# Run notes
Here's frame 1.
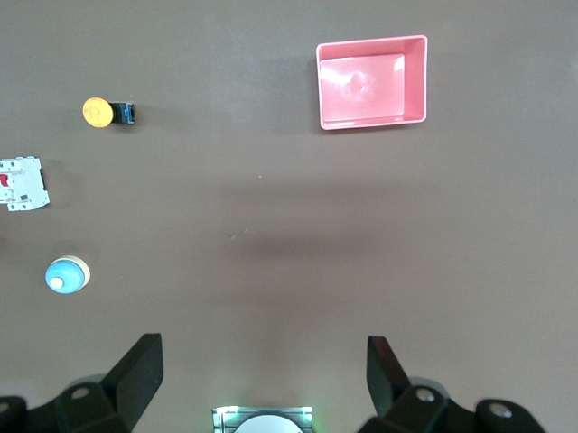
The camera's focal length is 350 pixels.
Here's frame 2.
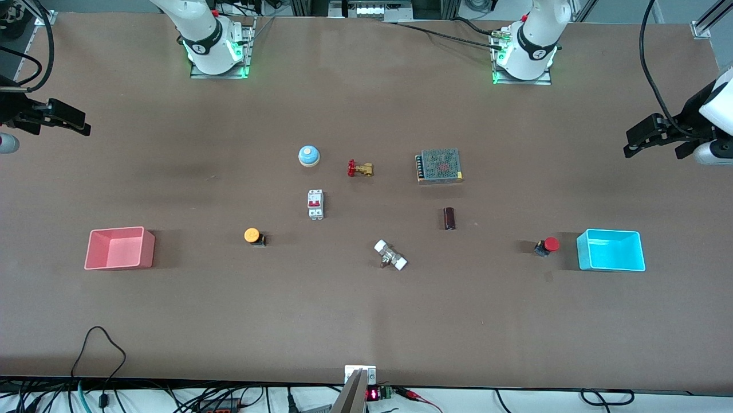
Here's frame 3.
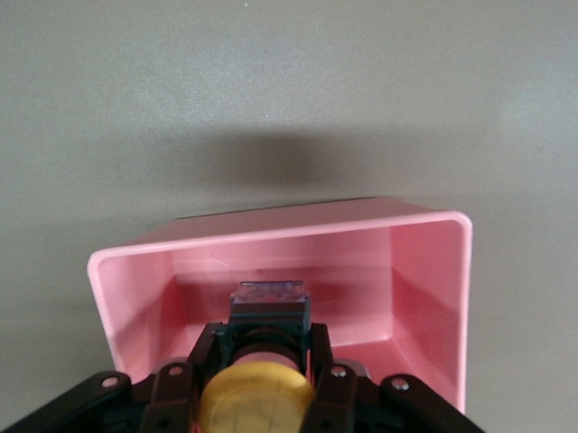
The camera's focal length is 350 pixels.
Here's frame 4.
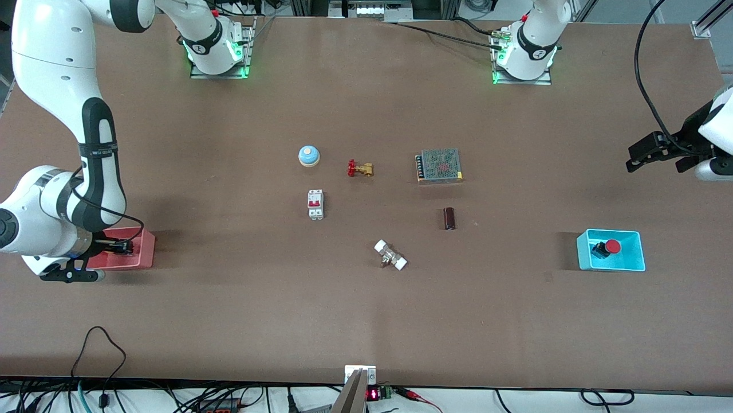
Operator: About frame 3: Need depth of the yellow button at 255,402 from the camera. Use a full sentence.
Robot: From the lens, the yellow button at 255,402 is about 4.0 inches away.
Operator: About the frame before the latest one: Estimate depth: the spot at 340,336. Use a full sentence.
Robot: From where the picture was taken, the spot at 340,336 is about 8.7 inches away.
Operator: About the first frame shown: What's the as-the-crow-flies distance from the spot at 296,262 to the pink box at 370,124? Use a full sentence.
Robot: The estimated distance from the pink box at 370,124 to the spot at 296,262 is 10.1 inches.
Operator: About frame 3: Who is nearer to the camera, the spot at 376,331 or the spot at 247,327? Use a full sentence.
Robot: Of the spot at 376,331 and the spot at 247,327, the lower depth value goes to the spot at 247,327.
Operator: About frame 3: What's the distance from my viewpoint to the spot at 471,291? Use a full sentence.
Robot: The distance from the camera to the spot at 471,291 is 8.7 inches.
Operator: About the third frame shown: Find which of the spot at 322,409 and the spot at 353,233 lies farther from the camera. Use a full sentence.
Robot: Given the spot at 322,409 and the spot at 353,233, the farther one from the lens is the spot at 353,233.
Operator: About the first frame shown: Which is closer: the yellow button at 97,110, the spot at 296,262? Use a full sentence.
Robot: The nearer to the camera, of the yellow button at 97,110 and the spot at 296,262, is the yellow button at 97,110.
